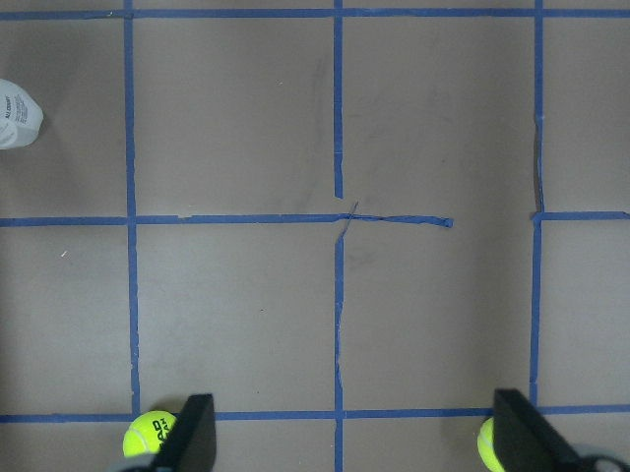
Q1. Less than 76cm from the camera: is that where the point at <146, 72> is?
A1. yes

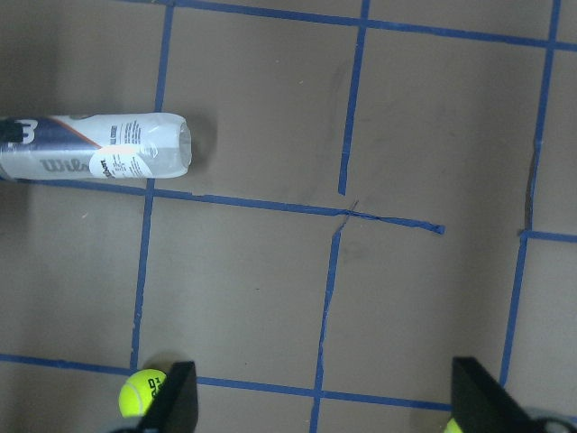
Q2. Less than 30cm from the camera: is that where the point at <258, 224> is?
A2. no

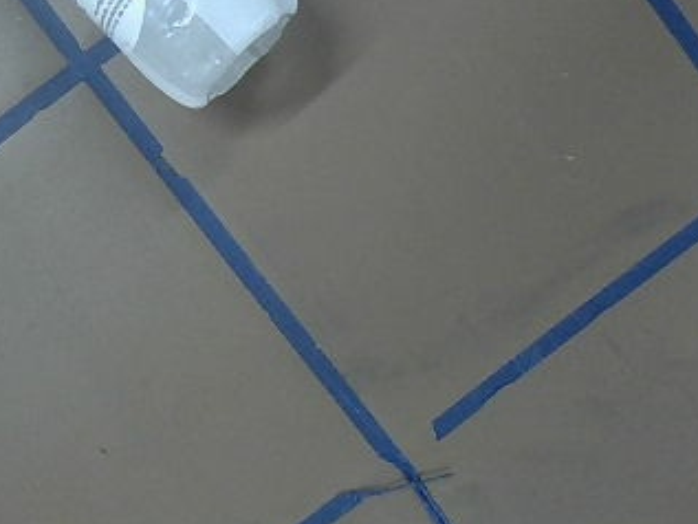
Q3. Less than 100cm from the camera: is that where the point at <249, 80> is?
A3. yes

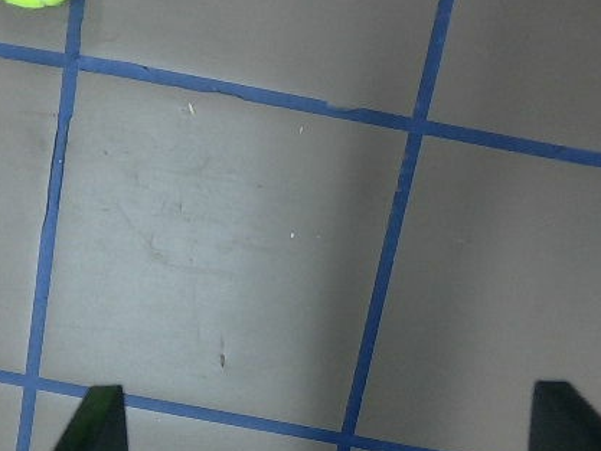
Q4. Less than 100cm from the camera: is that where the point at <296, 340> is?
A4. yes

